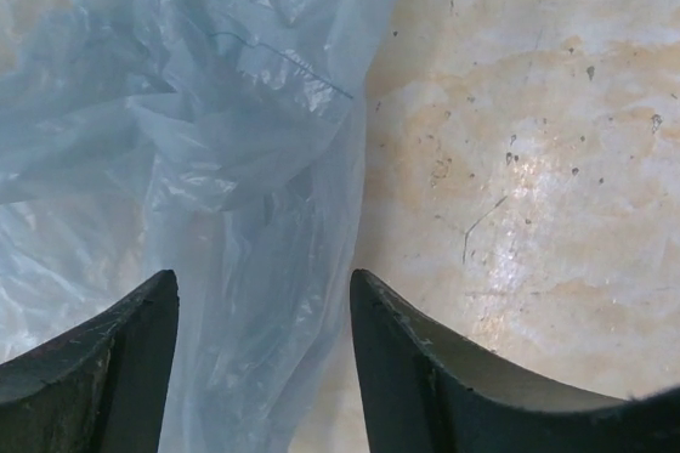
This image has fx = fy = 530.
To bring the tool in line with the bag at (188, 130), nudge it left.
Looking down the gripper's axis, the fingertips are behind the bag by 0.085 m.
